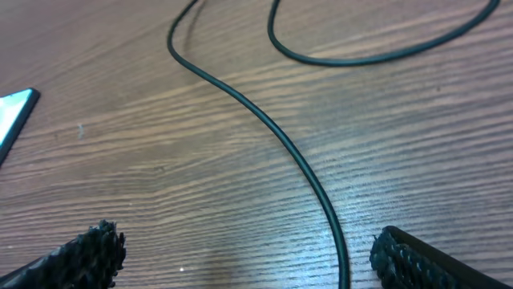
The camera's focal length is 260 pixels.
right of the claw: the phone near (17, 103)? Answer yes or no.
No
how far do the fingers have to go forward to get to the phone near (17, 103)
Approximately 217mm
